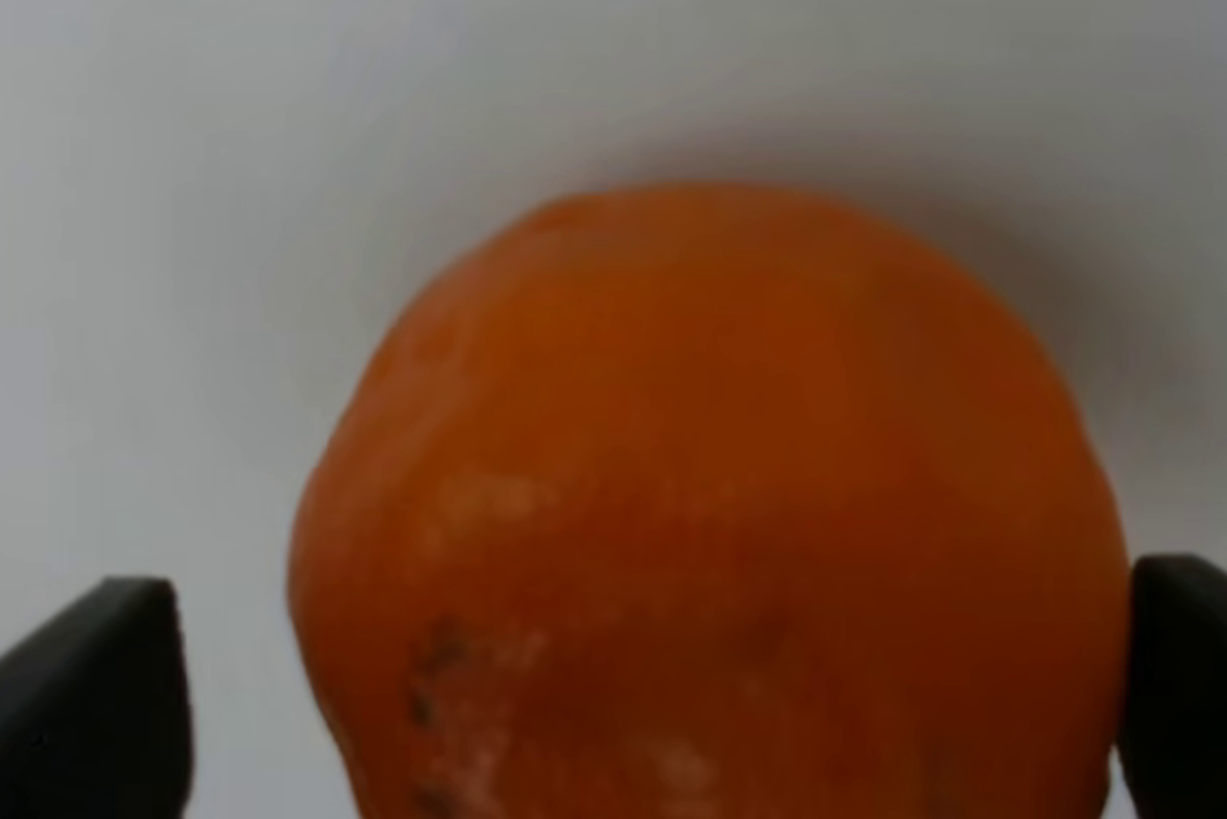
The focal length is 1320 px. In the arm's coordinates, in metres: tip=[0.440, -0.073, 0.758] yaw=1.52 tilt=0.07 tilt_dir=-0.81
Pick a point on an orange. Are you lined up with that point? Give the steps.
Orange: pixel (707, 510)
Spot straight below the gripper: (657, 403)
Offset right in the image ~ 0.003 m
Offset up in the image ~ 0.026 m, ignoring height (the point only appears below the landing spot because of the viewpoint)
Image right, in the arm's axes = (cos(yaw), sin(yaw)) = (cos(1.52), sin(1.52)) = (0.051, 0.999)
Image up, in the arm's axes = (-sin(yaw), cos(yaw)) = (-0.999, 0.051)
Move = offset right * image right + offset up * image up = 0.003 * (0.051, 0.999) + 0.026 * (-0.999, 0.051) = (-0.026, 0.004) m
Goal = tip + move = (0.440, -0.073) + (-0.026, 0.004) = (0.414, -0.069) m
Distance to move = sqrt((-0.026)**2 + 0.004**2) = 0.026 m
Lined up (within 0.02 m)? 0.026 >= 0.02, so no
